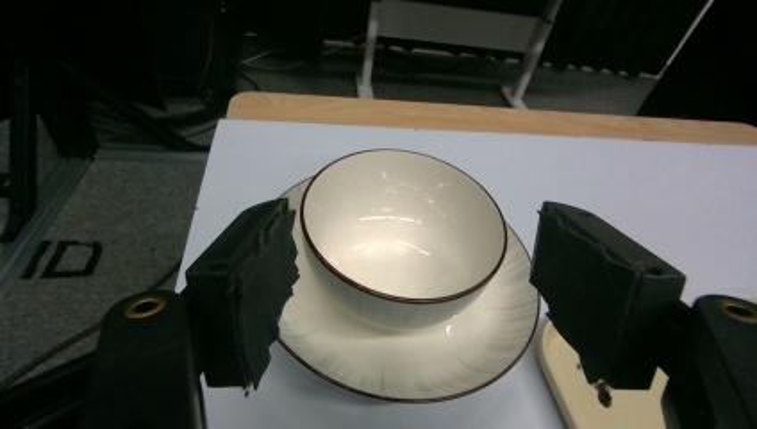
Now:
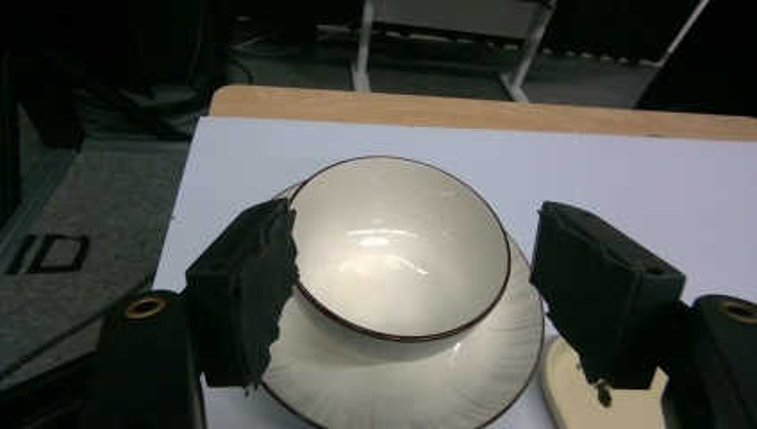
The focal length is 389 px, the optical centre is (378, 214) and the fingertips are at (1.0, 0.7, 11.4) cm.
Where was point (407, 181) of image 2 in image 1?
[413, 172]
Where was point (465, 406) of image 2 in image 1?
[465, 372]
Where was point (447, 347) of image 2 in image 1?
[449, 316]
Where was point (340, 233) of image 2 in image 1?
[352, 219]
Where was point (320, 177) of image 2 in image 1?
[330, 169]
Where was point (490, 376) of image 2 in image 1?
[488, 347]
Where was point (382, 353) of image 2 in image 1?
[392, 317]
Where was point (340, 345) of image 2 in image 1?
[354, 314]
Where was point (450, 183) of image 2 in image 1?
[452, 173]
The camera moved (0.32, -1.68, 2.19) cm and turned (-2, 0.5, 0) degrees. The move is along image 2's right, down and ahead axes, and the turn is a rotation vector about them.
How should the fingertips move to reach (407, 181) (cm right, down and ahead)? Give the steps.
Match in image 1: (413, 172)
Lens distortion: small
Corrected for the turn = (413, 172) rotated by (2, -0.5, 0) degrees = (410, 158)
Disparity in y = 158 − 181 = -23 px
Pixels from centre = 158 − 214 = -56 px
Depth = (focal length × move down − pixels from centre × move ahead) ÷ disparity = (389 × (-1.68) − (-56) × 2.19) ÷ (-23) = (-653.52 − (-122.64)) ÷ (-23) = -530.88 ÷ (-23) = 23.1 cm
Right of the camera = (x − centre x) × depth ÷ focal length = (407 − 378) × 23.1 ÷ 389 = 1.7 cm
Down from the camera = (y − centre y) × depth ÷ focal length = (181 − 214) × 23.1 ÷ 389 = -2.0 cm
Offset = (right, down, depth) − fingertips = (1.7, -2.0, 23.1) − (1.0, 0.7, 11.4) = (0.7, -2.7, 11.7) cm
Between the fingers? no
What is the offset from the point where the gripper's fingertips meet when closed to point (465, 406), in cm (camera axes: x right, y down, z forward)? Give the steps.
Match in image 1: (465, 372)
Lens distortion: small
Corrected for the turn = (465, 372) rotated by (2, -0.5, 0) degrees = (460, 356)
Disparity in y = 356 − 406 = -50 px
Pixels from centre = 356 − 214 = 142 px
Depth = (focal length × move down − pixels from centre × move ahead) ÷ disparity = (389 × (-1.68) − 142 × 2.19) ÷ (-50) = (-653.52 − 310.98) ÷ (-50) = -964.5 ÷ (-50) = 19.3 cm
Right of the camera = (x − centre x) × depth ÷ focal length = (465 − 378) × 19.3 ÷ 389 = 4.3 cm
Down from the camera = (y − centre y) × depth ÷ focal length = (406 − 214) × 19.3 ÷ 389 = 9.5 cm
Offset = (right, down, depth) − fingertips = (4.3, 9.5, 19.3) − (1.0, 0.7, 11.4) = (3.3, 8.8, 7.9) cm
Between the fingers? no
